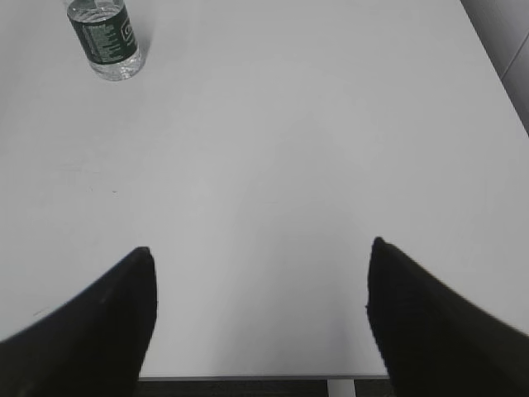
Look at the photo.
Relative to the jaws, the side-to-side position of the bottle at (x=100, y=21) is 0.162 m left.
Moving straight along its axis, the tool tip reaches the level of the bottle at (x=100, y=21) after 0.366 m.
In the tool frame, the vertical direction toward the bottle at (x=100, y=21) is up.
